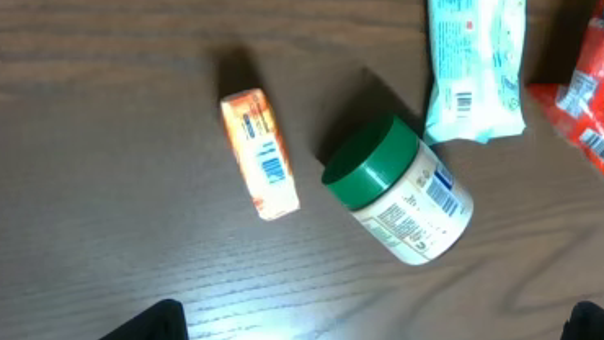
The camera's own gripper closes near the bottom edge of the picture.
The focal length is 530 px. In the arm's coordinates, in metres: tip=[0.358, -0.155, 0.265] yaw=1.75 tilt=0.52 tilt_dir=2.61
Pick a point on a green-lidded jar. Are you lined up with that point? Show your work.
Green-lidded jar: at (387, 177)
Going straight down, the gripper lands at: (224, 167)
Error right in the image ≈ 0.088 m
Error up in the image ≈ -0.002 m
Image right, in the arm's axes = (cos(yaw), sin(yaw)) = (cos(1.75), sin(1.75)) = (-0.178, 0.984)
Image up, in the arm's axes = (-sin(yaw), cos(yaw)) = (-0.984, -0.178)
Move = error right * image right + error up * image up = 0.088 * (-0.178, 0.984) + (-0.002) * (-0.984, -0.178) = (-0.014, 0.087) m
Target = tip + move = (0.358, -0.155) + (-0.014, 0.087) = (0.344, -0.068) m
Length of the move = sqrt((-0.014)^2 + 0.087^2) = 0.088 m
Lined up (within 0.02 m)? 0.088 >= 0.02, so no
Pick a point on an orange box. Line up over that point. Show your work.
Orange box: at (260, 151)
Going straight down, the gripper lands at: (224, 167)
Error right in the image ≈ 0.015 m
Error up in the image ≈ 0.015 m
Image right, in the arm's axes = (cos(yaw), sin(yaw)) = (cos(1.75), sin(1.75)) = (-0.178, 0.984)
Image up, in the arm's axes = (-sin(yaw), cos(yaw)) = (-0.984, -0.178)
Move = error right * image right + error up * image up = 0.015 * (-0.178, 0.984) + 0.015 * (-0.984, -0.178) = (-0.017, 0.012) m
Target = tip + move = (0.358, -0.155) + (-0.017, 0.012) = (0.341, -0.143) m
Length of the move = sqrt((-0.017)^2 + 0.012^2) = 0.021 m
Lined up already (within 0.02 m)? 0.021 >= 0.02, so no
